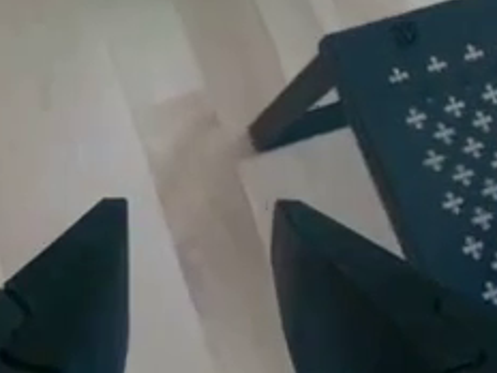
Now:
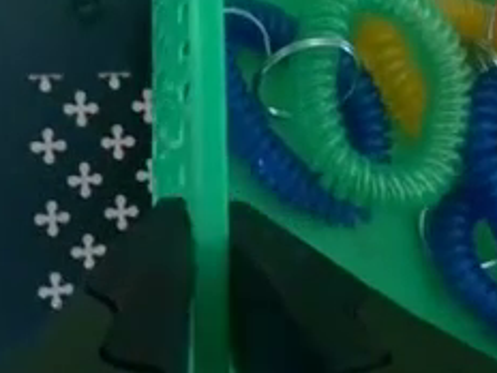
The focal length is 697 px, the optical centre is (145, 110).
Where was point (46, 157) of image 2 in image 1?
[417, 125]
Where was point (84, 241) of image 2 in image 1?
[459, 168]
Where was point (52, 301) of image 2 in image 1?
[454, 208]
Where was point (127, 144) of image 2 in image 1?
[461, 104]
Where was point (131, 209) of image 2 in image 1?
[479, 142]
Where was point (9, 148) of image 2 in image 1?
[395, 124]
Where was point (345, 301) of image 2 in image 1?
on the gripper
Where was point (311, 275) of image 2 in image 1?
on the gripper
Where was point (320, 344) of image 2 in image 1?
on the gripper
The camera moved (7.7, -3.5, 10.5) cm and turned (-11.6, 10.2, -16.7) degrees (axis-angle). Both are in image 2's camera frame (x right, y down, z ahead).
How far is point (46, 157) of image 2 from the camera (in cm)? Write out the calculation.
Match in image 1: (417, 125)
Lens distortion: small
Without the rotation = (417, 125) rotated by (11.6, -10.2, 16.7) degrees = (289, 44)
Parallax in x = 289 - 46 = 243 px
Pixels from centre = 289 - 145 = 144 px
Depth = (focal length × move right - pixels from centre × move ahead) / parallax = (697 × 7.7 - 144 × 10.5) / 243 = (5366.9 - 1512) / 243 = 3854.9 / 243 = 15.9 cm
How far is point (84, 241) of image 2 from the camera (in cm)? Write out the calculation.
Match in image 1: (459, 168)
Lens distortion: small
Without the rotation = (459, 168) rotated by (11.6, -10.2, 16.7) degrees = (311, 94)
Parallax in x = 311 - 84 = 227 px
Pixels from centre = 311 - 145 = 166 px
Depth = (focal length × move right - pixels from centre × move ahead) / parallax = (697 × 7.7 - 166 × 10.5) / 227 = (5366.9 - 1743) / 227 = 3623.9 / 227 = 16.0 cm
